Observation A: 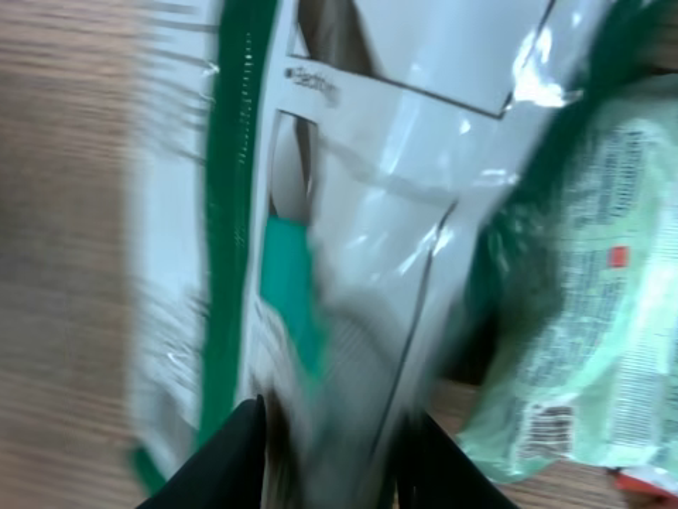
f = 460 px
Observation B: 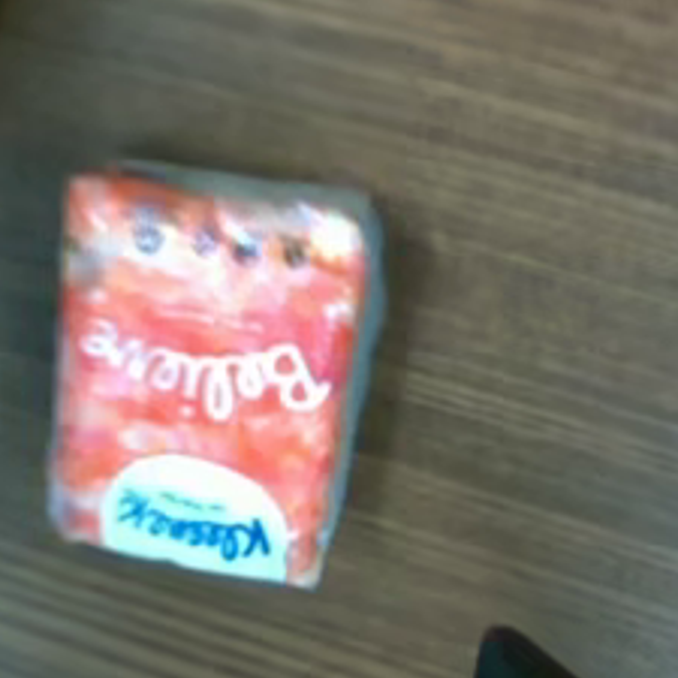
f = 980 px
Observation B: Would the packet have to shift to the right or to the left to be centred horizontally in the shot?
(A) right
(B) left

A

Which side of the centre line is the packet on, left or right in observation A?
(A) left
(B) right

B

